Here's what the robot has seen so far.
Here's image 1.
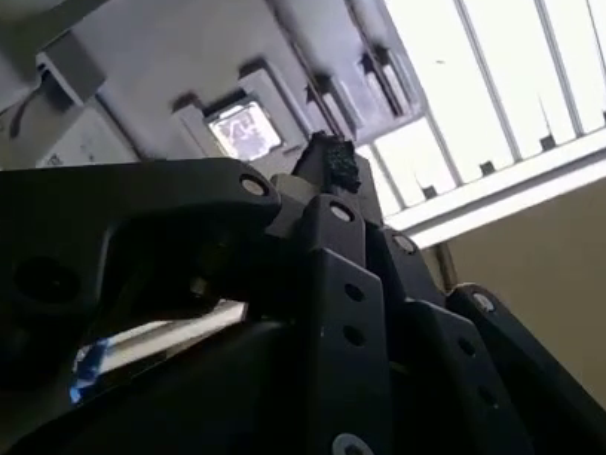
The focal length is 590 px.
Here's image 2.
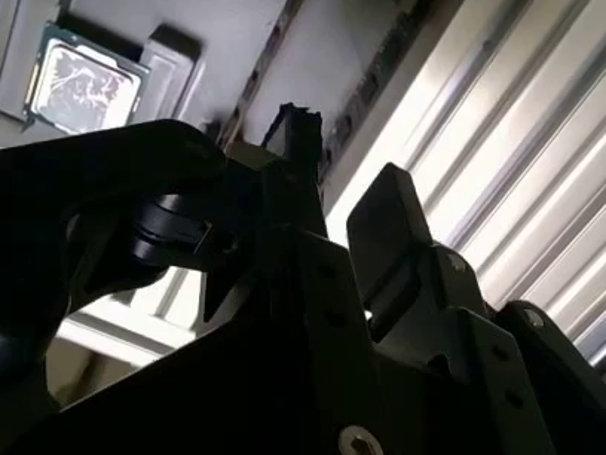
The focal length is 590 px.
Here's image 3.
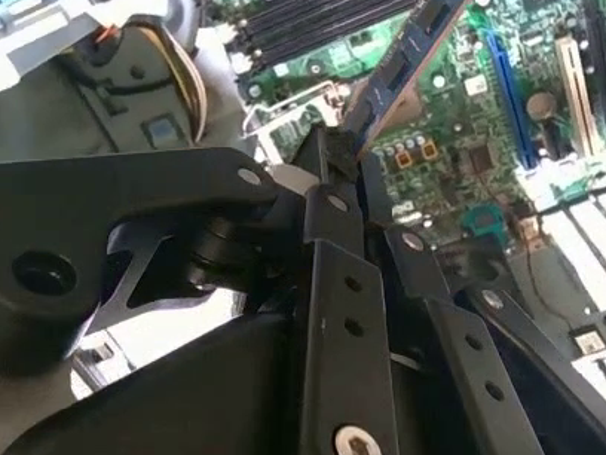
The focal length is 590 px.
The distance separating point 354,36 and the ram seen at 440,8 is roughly 23.2 cm.
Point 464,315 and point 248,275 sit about 4.1 cm from each other.
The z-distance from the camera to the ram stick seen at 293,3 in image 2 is 19.7 cm.
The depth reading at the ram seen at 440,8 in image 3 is 14.8 cm.
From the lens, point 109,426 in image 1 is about 6.3 cm away.
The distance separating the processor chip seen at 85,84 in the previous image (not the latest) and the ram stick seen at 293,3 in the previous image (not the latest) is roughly 7.8 cm.
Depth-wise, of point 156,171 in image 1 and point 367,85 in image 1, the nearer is point 156,171 in image 1.
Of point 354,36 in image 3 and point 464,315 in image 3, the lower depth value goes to point 464,315 in image 3.
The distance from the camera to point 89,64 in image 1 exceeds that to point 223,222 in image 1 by 22.8 cm.
